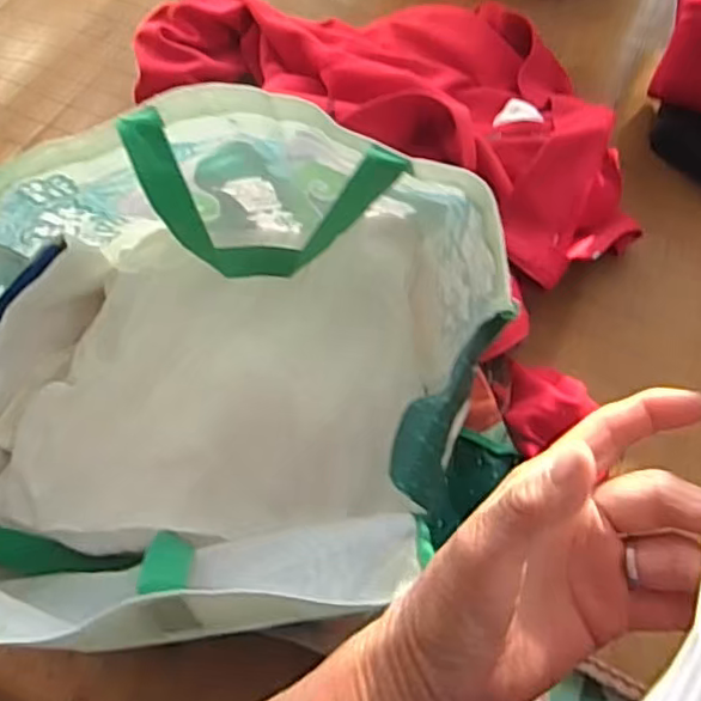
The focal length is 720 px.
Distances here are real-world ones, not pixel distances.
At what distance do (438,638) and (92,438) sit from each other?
0.324 m

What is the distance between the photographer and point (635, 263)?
2.275ft

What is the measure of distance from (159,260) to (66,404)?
124mm

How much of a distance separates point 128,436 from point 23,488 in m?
0.073

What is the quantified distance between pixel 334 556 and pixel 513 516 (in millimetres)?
184

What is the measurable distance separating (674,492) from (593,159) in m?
0.471

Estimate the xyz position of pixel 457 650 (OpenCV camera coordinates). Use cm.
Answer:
(3.8, 10.0, 27.0)

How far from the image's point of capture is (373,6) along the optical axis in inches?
35.25

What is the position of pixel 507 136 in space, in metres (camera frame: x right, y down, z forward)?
(0.158, -0.215, 0.689)

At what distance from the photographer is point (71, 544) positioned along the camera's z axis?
0.508m

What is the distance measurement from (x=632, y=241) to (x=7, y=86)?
752mm

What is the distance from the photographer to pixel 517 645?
284mm

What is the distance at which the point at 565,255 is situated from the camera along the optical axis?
0.657 m

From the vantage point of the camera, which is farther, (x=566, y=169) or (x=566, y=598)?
(x=566, y=169)

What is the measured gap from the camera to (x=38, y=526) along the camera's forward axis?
0.502 metres

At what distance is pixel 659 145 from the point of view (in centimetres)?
76.0

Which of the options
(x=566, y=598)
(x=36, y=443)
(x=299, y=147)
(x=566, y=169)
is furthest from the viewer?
(x=566, y=169)

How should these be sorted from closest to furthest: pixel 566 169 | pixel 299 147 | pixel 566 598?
pixel 566 598, pixel 299 147, pixel 566 169

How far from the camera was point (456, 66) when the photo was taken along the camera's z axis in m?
0.770

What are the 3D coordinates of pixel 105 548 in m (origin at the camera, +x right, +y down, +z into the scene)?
(-0.158, 0.123, 0.507)

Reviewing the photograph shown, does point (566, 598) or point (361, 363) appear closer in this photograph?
point (566, 598)

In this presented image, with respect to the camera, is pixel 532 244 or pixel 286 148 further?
pixel 532 244

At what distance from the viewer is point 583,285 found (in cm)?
70.0
